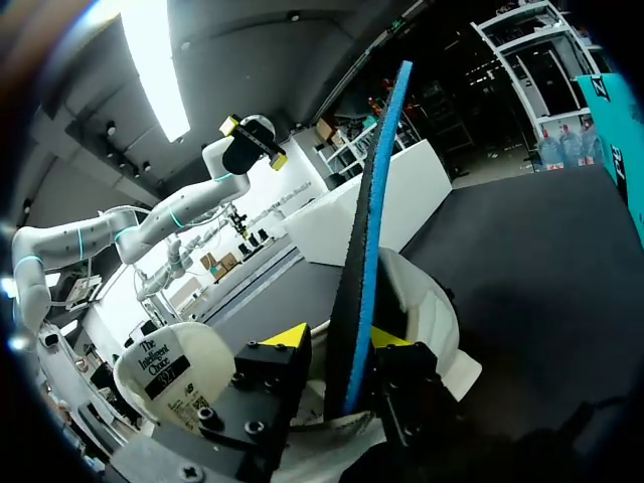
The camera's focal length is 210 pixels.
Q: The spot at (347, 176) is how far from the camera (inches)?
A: 192.4 in
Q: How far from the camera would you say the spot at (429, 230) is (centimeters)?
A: 36.2 cm
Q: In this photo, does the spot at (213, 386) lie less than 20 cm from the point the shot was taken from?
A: yes
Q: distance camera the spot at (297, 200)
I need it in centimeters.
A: 467.6 cm
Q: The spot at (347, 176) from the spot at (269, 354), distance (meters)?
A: 5.126 m
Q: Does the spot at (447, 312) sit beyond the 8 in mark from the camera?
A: no
